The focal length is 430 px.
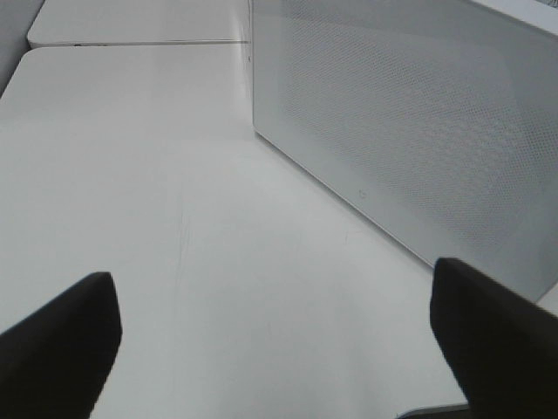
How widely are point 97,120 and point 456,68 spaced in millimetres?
455

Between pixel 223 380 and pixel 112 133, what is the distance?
346 millimetres

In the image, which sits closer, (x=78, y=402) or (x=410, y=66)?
(x=78, y=402)

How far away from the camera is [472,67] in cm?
28.6

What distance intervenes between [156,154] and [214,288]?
203 mm

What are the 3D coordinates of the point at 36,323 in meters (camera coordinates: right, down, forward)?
(-0.050, 0.028, 0.090)

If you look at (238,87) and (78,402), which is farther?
(238,87)

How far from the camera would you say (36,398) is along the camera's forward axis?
0.268 feet

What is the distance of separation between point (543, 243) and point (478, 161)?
0.239 feet

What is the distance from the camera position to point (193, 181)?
50.3 centimetres

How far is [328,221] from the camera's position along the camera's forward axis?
467 mm

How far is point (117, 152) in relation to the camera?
533 millimetres

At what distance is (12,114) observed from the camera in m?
0.577

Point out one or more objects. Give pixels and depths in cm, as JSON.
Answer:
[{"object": "open microwave door", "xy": [410, 122], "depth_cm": 34.9}]

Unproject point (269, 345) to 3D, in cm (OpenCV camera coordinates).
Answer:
(-0.7, 13.5, 37.7)

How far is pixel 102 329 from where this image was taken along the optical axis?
109mm

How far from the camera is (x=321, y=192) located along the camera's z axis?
494 millimetres

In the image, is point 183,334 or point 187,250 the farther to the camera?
point 187,250
